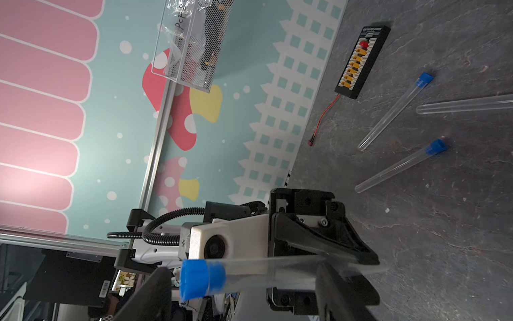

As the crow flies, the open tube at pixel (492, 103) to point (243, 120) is 54.3 cm.
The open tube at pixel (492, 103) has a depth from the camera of 29.8 cm.
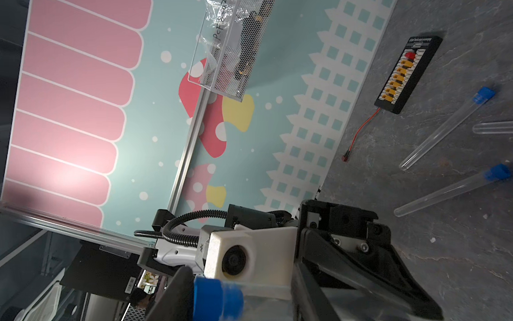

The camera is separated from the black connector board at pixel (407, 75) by 47.7 cm.
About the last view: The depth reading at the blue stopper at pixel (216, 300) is 8.8 cm.
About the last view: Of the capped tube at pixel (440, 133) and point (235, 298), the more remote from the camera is the capped tube at pixel (440, 133).
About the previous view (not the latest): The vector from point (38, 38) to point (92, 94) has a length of 16.8 cm.
